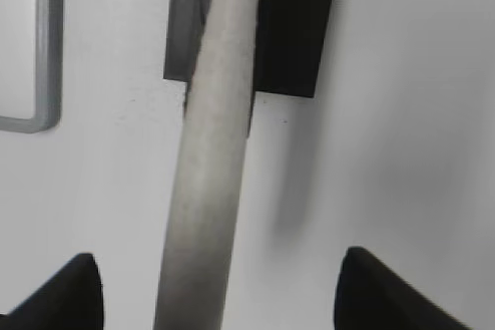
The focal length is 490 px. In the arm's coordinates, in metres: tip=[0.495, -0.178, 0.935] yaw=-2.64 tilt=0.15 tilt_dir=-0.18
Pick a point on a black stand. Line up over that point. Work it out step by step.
Black stand: pixel (294, 26)
Going straight down, the gripper lands at: (223, 275)
Offset right in the picture ~ 0.021 m
Offset up in the picture ~ 0.061 m
Picture right, in the arm's axes = (cos(yaw), sin(yaw)) = (cos(-2.64), sin(-2.64)) = (-0.877, -0.481)
Picture up, in the arm's axes = (-sin(yaw), cos(yaw)) = (0.481, -0.877)
Move = offset right * picture right + offset up * picture up = 0.021 * (-0.877, -0.481) + 0.061 * (0.481, -0.877) = (0.011, -0.064) m
Goal = tip + move = (0.495, -0.178) + (0.011, -0.064) = (0.506, -0.242) m
Distance to move = sqrt(0.011**2 + (-0.064)**2) = 0.065 m
Lined up before the move (within 0.02 m)? 0.065 >= 0.02, so no
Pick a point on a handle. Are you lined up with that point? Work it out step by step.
Handle: pixel (203, 198)
Going straight down, the gripper lands at: (223, 275)
Offset right in the picture ~ -0.005 m
Offset up in the picture ~ 0.021 m
Picture right, in the arm's axes = (cos(yaw), sin(yaw)) = (cos(-2.64), sin(-2.64)) = (-0.877, -0.481)
Picture up, in the arm's axes = (-sin(yaw), cos(yaw)) = (0.481, -0.877)
Move = offset right * picture right + offset up * picture up = -0.005 * (-0.877, -0.481) + 0.021 * (0.481, -0.877) = (0.014, -0.016) m
Goal = tip + move = (0.495, -0.178) + (0.014, -0.016) = (0.509, -0.194) m
Distance to move = sqrt(0.014**2 + (-0.016)**2) = 0.021 m
Lined up (within 0.02 m)? 0.021 >= 0.02, so no
